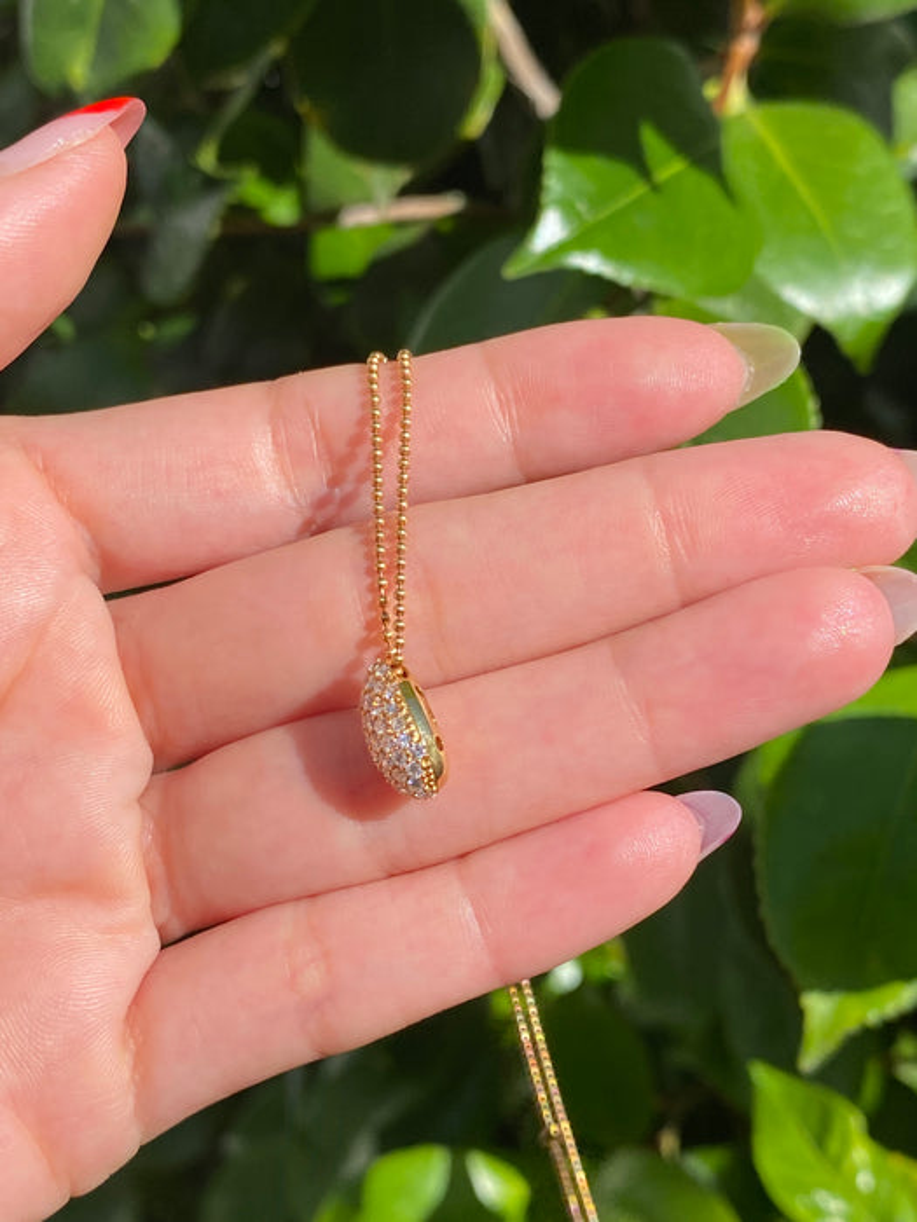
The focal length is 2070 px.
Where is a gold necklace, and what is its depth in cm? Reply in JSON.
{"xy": [423, 753], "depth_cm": 18.9}
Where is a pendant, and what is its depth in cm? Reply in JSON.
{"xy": [402, 732], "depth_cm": 18.9}
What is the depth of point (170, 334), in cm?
25.9
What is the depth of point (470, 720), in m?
0.20
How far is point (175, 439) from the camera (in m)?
0.20
